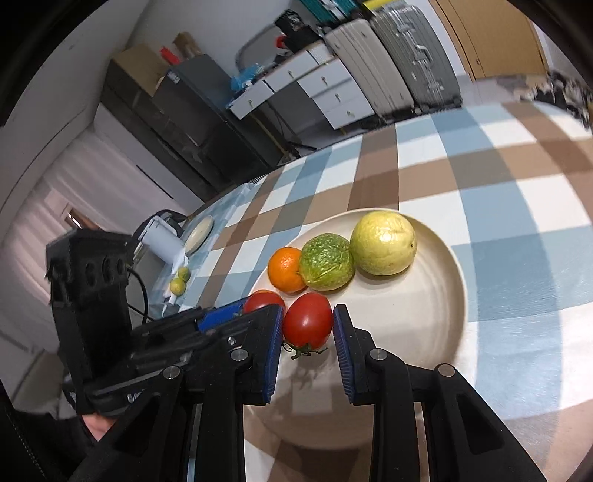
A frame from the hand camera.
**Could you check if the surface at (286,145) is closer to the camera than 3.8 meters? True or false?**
True.

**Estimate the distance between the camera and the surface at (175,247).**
That's 0.992 meters.

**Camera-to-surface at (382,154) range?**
0.290 meters or so.

